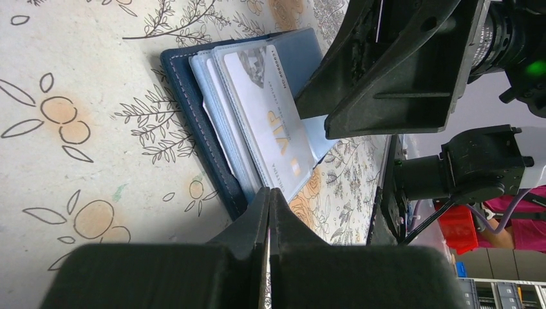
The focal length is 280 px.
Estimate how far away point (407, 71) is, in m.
0.166
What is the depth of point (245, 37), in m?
0.180
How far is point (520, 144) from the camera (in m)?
0.326
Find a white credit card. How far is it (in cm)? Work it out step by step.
Location: (273, 129)
Endpoints: (245, 50), (295, 189)
Size in the image = sqrt((295 - 245)^2 + (189 - 50)^2) = 148 px
Real size ≈ 8.5 cm
Distance from the camera = focal length * real size / size in the image = 280 * 8.5 / 148 = 16.1 cm
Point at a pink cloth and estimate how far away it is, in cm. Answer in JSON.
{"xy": [529, 228], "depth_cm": 125.2}
